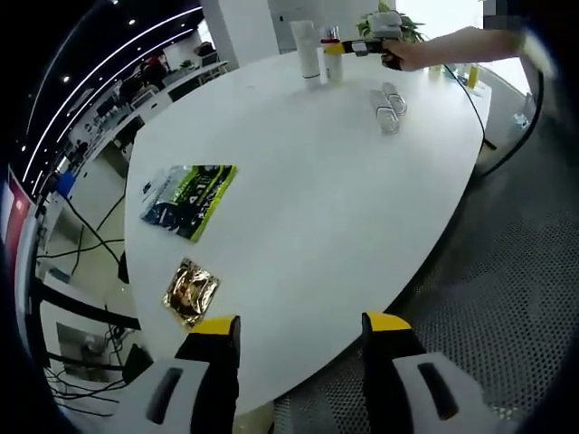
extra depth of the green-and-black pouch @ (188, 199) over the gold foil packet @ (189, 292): 6 cm
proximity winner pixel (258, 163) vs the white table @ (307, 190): the white table @ (307, 190)
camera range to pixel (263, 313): 15 cm
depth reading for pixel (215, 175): 24 cm
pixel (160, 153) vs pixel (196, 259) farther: pixel (160, 153)
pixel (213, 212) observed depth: 21 cm
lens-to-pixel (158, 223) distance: 22 cm
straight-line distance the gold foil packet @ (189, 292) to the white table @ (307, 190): 17 cm
